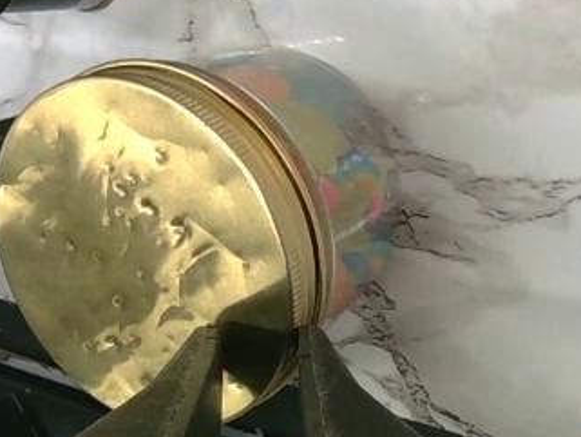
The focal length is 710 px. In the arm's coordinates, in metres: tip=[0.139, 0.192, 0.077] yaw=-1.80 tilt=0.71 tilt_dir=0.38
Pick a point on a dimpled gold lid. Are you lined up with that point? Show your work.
Dimpled gold lid: pixel (151, 220)
Spot straight below the gripper: (261, 346)
Gap right in the picture ≈ -0.024 m
Gap up in the picture ≈ 0.025 m
Picture right, in the arm's axes = (cos(yaw), sin(yaw)) = (cos(-1.80), sin(-1.80)) = (-0.227, -0.974)
Picture up, in the arm's axes = (-sin(yaw), cos(yaw)) = (0.974, -0.227)
Move = gap right × picture right + gap up × picture up = -0.024 × (-0.227, -0.974) + 0.025 × (0.974, -0.227) = (0.030, 0.018) m
Goal = tip + move = (0.139, 0.192) + (0.030, 0.018) = (0.169, 0.210) m
Length of the move = √(0.030² + 0.018²) = 0.035 m
Lined up (within 0.02 m)? 0.035 ≥ 0.02, so no
